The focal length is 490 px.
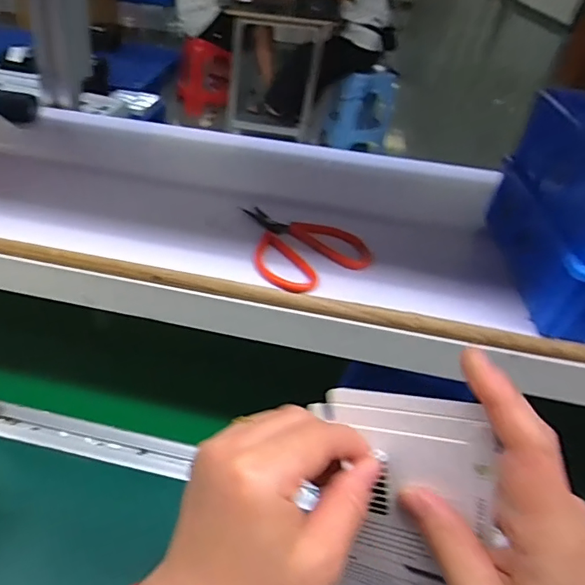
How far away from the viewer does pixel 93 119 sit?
0.588m

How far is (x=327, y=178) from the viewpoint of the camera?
2.045 feet

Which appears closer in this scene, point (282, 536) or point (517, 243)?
point (282, 536)

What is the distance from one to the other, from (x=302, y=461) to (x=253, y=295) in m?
0.191

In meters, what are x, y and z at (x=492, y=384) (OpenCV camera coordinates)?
(0.082, 0.039, 0.225)

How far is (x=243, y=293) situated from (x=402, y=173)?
0.295 meters

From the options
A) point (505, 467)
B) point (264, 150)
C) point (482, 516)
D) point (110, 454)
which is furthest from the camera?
point (264, 150)

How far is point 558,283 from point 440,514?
7.90 inches

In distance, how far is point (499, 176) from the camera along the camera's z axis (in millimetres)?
519

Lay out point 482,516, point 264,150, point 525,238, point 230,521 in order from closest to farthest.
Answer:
1. point 230,521
2. point 482,516
3. point 525,238
4. point 264,150

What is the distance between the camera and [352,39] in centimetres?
264.5

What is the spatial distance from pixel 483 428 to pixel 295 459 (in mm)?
88

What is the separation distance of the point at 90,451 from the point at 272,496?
14.17 inches

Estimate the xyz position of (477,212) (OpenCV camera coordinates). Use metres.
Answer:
(0.184, -0.082, 0.545)

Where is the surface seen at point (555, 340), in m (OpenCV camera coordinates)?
(0.182, 0.034, 0.386)

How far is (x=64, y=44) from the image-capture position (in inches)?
22.33

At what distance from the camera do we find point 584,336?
1.287 feet

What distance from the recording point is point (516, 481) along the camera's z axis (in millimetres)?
221

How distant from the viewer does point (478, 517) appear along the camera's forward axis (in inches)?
10.01

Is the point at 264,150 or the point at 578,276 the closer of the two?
the point at 578,276

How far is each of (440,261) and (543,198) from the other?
0.470ft

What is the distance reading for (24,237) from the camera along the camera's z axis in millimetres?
405

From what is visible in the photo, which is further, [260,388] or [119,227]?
[260,388]
